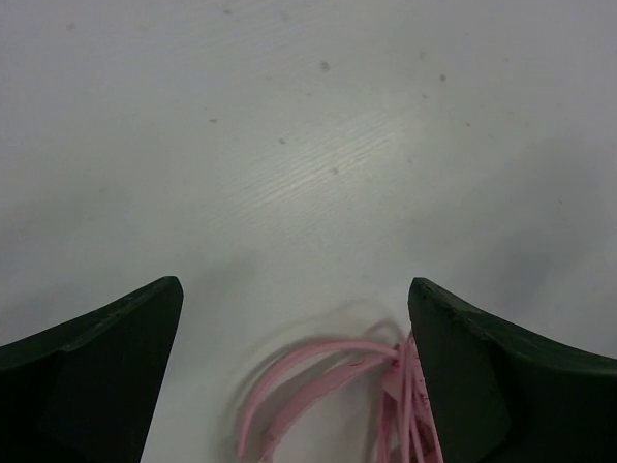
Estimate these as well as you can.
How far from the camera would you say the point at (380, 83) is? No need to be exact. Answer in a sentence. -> From the lens, the point at (380, 83) is about 33 centimeters away.
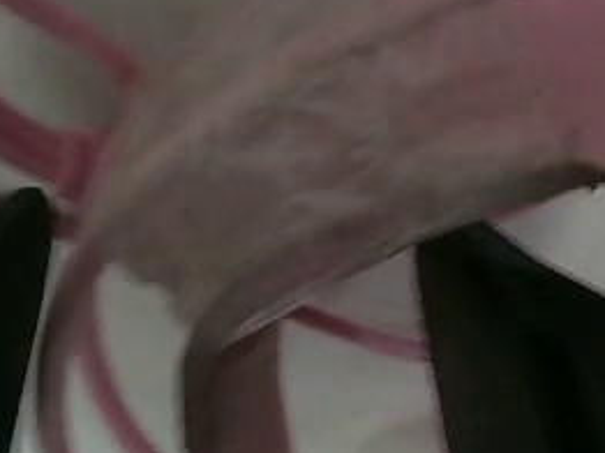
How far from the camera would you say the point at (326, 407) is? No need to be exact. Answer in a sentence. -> From the lens, the point at (326, 407) is about 23 centimeters away.
